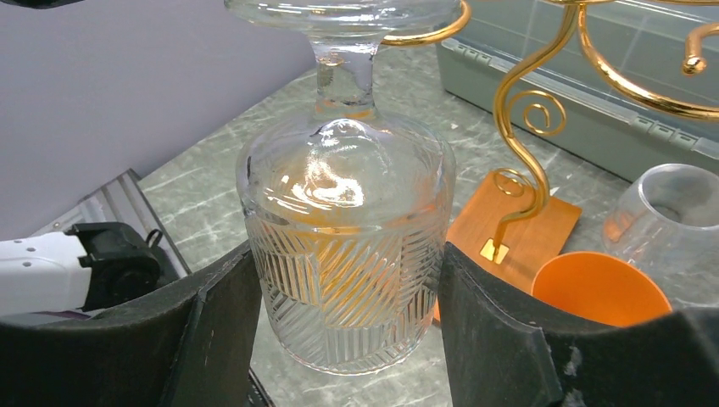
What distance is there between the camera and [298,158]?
98 mm

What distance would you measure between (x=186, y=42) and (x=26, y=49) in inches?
7.77

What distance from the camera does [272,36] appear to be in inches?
26.30

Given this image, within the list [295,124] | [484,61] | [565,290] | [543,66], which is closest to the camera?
[295,124]

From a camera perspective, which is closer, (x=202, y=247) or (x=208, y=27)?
(x=202, y=247)

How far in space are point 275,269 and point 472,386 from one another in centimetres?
6.2

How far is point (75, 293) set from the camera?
13.25 inches

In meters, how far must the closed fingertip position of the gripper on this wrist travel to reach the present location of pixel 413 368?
0.290

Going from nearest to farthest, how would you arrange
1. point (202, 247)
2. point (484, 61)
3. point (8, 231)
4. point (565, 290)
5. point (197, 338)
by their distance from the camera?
point (197, 338), point (565, 290), point (484, 61), point (202, 247), point (8, 231)

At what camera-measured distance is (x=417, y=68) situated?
679mm

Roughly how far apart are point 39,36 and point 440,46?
0.533 meters

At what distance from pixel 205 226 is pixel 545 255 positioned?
18.08 inches

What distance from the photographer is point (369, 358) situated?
0.122 metres

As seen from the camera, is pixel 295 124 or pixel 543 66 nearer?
pixel 295 124

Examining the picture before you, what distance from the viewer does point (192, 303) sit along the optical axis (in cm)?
8.3

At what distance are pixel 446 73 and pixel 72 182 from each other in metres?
0.629

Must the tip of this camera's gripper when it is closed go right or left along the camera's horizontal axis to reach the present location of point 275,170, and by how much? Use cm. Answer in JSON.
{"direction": "left", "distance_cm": 1.9}

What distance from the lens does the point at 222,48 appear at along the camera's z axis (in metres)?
0.623

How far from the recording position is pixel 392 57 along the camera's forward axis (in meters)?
0.711

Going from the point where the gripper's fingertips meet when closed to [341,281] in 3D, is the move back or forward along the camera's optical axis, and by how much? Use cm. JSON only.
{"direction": "back", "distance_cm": 4.5}

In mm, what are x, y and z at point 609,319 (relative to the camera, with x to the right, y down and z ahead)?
(186, 90, 279)

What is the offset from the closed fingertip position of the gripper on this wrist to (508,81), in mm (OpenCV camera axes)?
(104, -101, 103)

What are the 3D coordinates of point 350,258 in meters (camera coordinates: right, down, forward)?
(-0.004, 0.015, 0.100)

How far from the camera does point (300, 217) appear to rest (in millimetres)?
95

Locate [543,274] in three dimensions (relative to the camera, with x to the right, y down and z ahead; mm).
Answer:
(126, 52, 260)

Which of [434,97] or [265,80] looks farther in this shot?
[265,80]
